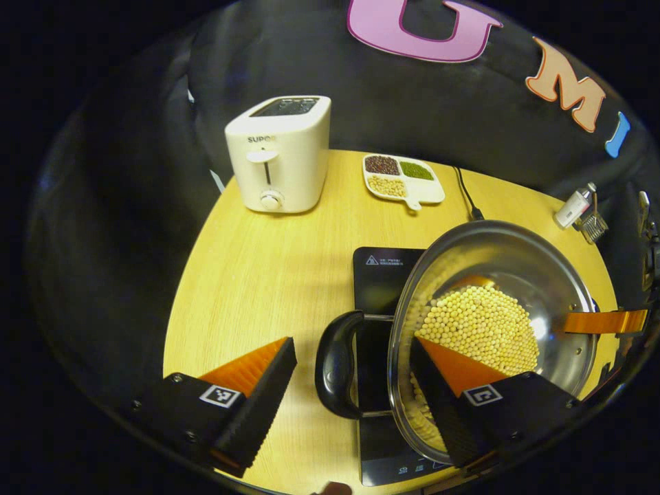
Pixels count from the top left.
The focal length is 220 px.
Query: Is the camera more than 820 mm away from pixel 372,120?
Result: Nope
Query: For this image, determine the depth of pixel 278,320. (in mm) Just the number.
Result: 233
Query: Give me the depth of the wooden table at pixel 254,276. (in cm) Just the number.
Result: 26.5
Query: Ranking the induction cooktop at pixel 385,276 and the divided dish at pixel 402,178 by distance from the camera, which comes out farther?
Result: divided dish
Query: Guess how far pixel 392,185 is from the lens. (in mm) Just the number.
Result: 378
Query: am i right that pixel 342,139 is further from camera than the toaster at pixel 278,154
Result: Yep
